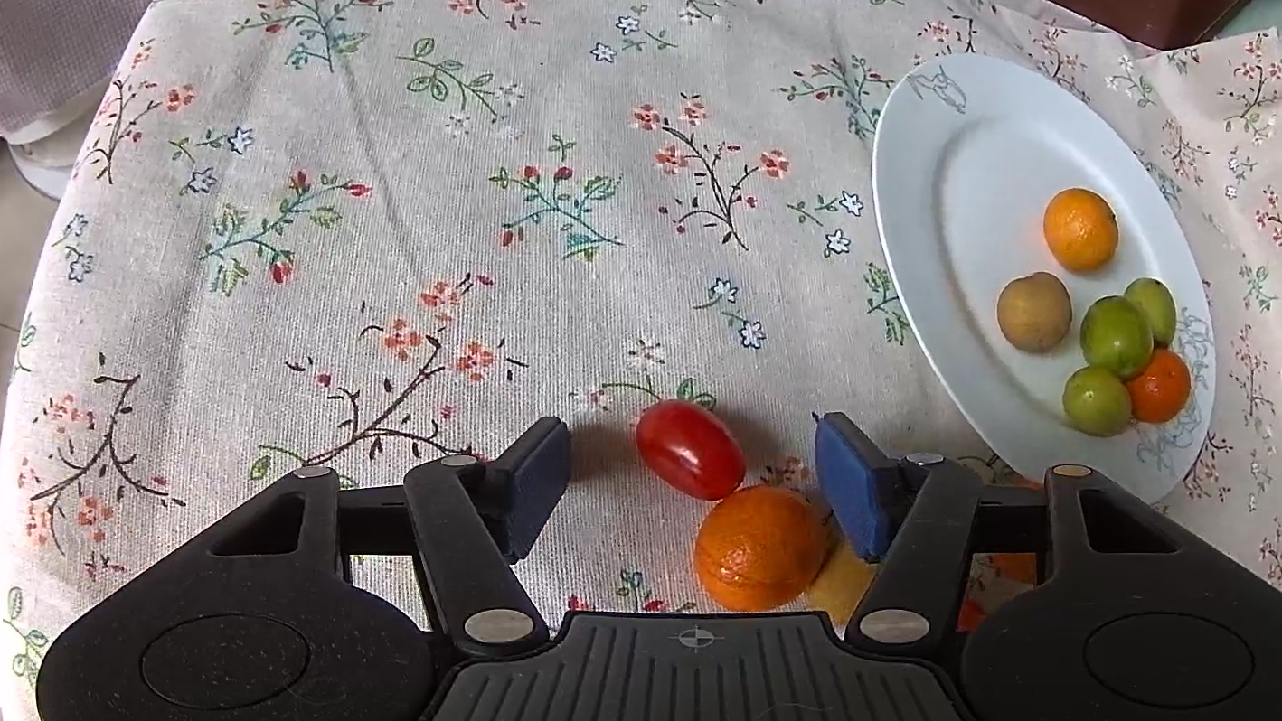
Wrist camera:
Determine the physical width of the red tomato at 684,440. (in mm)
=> about 20 millimetres
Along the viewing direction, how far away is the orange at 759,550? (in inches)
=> about 5.6 inches
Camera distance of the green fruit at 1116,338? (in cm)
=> about 21.2 centimetres
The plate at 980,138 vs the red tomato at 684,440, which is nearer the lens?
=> the red tomato
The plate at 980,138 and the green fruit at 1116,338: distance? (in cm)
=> about 10.1 centimetres
